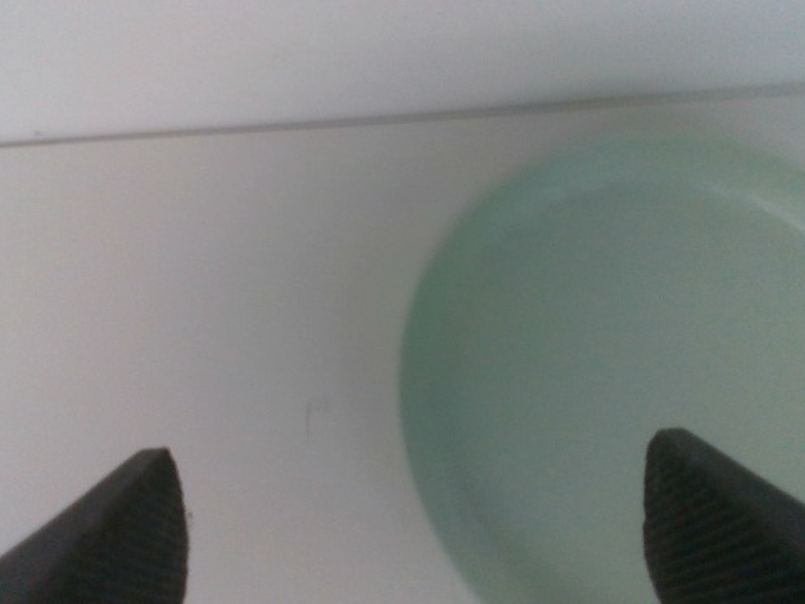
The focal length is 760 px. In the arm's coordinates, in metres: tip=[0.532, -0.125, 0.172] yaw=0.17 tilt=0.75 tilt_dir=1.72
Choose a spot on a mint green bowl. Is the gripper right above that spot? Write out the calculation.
Mint green bowl: at (668, 287)
Where the gripper would land: (406, 558)
Gap right in the image: about 0.097 m
Gap up in the image: about 0.091 m
Image right, in the arm's axes = (cos(yaw), sin(yaw)) = (cos(0.17), sin(0.17)) = (0.986, 0.169)
Image up, in the arm's axes = (-sin(yaw), cos(yaw)) = (-0.169, 0.986)
Move = gap right * image right + gap up * image up = 0.097 * (0.986, 0.169) + 0.091 * (-0.169, 0.986) = (0.080, 0.106) m
New position = tip + move = (0.532, -0.125) + (0.080, 0.106) = (0.612, -0.019) m
Length of the move = sqrt(0.080^2 + 0.106^2) = 0.133 m
Lined up (within 0.02 m)? 0.133 >= 0.02, so no
